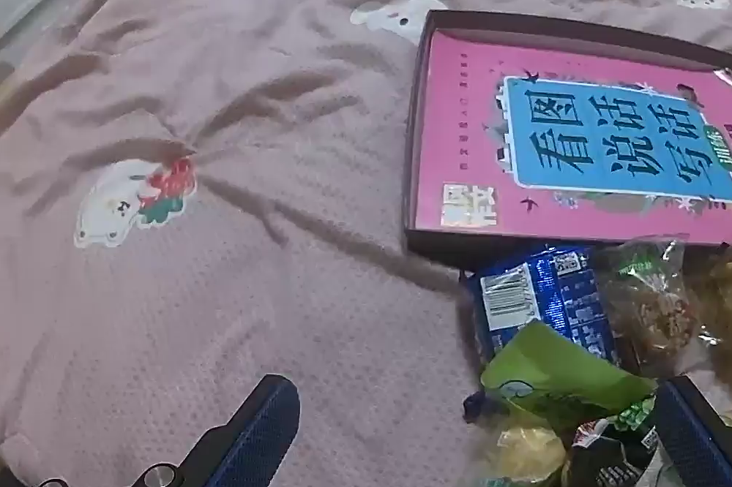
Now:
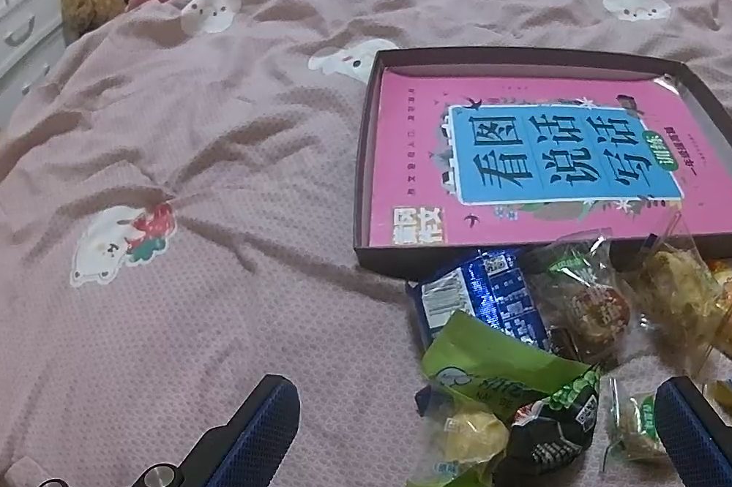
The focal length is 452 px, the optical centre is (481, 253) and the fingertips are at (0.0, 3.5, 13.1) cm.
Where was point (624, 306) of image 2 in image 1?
[691, 318]
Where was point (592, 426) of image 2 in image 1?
[655, 448]
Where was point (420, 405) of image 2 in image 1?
[468, 411]
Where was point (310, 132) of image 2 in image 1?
[351, 91]
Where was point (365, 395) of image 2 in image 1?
[407, 395]
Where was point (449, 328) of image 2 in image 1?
[519, 336]
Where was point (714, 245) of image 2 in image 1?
out of view
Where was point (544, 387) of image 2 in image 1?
[607, 403]
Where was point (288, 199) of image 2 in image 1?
[324, 164]
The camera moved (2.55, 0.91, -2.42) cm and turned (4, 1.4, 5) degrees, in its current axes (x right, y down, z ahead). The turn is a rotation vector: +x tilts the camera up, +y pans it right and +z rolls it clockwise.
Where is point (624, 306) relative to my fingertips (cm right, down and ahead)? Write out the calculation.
In image 1: (691, 318)
Lens distortion: too large to triangulate
Depth ~ 22.3 cm
Right of the camera ~ 7.3 cm
Down from the camera ~ 2.7 cm
From the fingertips = (right, down, depth) - fingertips = (7.3, 2.7, 22.3) - (0.0, 3.5, 13.1) = (7.3, -0.8, 9.2) cm
Between the fingers? no
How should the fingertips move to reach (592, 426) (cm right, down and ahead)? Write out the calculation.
In image 1: (655, 448)
Lens distortion: too large to triangulate
Depth ~ 18.1 cm
Right of the camera ~ 4.8 cm
Down from the camera ~ 7.4 cm
From the fingertips = (right, down, depth) - fingertips = (4.8, 7.4, 18.1) - (0.0, 3.5, 13.1) = (4.8, 3.9, 5.0) cm
Between the fingers? no
